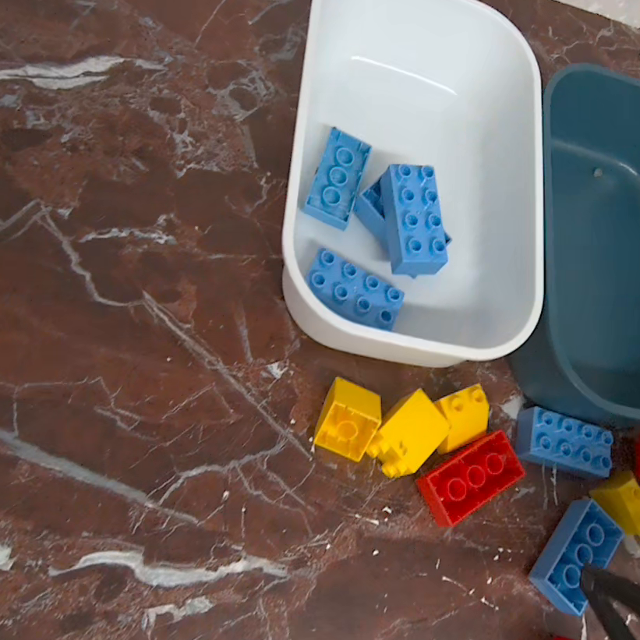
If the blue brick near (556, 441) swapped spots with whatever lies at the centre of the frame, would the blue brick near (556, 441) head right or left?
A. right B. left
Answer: B.
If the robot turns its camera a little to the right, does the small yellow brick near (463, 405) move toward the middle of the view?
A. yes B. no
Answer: A.
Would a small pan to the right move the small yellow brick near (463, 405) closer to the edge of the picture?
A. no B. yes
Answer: A.
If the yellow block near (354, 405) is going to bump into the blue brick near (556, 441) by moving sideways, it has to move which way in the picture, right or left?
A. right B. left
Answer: A.
